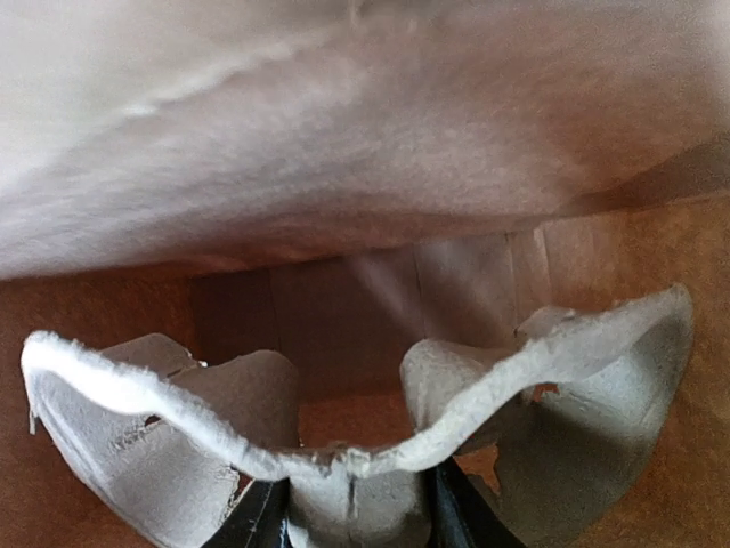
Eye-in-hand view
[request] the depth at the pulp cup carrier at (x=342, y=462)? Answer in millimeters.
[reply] Approximately 72 millimeters.
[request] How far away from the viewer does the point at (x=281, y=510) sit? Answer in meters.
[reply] Roughly 0.075 meters.
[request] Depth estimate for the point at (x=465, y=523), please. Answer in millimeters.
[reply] The depth is 61 millimeters.
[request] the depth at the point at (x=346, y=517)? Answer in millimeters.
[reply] The camera is 73 millimeters from the point at (x=346, y=517).
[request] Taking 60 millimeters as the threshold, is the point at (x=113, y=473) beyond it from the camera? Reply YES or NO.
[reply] YES
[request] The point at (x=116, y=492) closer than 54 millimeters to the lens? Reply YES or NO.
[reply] NO
